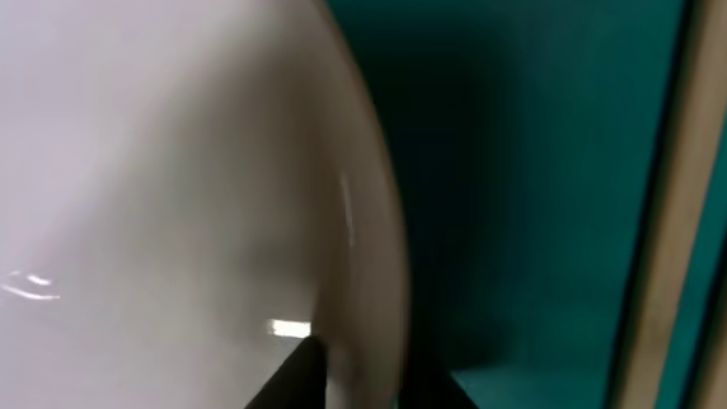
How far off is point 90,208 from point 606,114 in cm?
11.5

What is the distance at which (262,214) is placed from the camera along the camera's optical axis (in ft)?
0.305

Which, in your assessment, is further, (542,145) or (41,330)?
(41,330)

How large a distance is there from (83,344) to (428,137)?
0.102 m

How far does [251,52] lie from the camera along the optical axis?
86 millimetres

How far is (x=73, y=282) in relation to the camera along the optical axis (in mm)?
101

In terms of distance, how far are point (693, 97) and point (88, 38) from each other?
0.121m

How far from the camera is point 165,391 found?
0.349 ft

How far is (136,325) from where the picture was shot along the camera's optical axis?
0.103 m

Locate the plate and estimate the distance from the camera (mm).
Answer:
[149, 173], 93 mm

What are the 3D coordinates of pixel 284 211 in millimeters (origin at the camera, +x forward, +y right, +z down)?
(92, -18, 2)

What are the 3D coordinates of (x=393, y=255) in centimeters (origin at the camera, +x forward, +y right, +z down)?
(9.4, 0.7, 1.2)

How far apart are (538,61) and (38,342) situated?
137mm

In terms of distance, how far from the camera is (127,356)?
105mm

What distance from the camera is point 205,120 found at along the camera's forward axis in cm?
8.9

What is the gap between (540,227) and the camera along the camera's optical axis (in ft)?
0.291

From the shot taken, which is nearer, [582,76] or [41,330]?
[582,76]
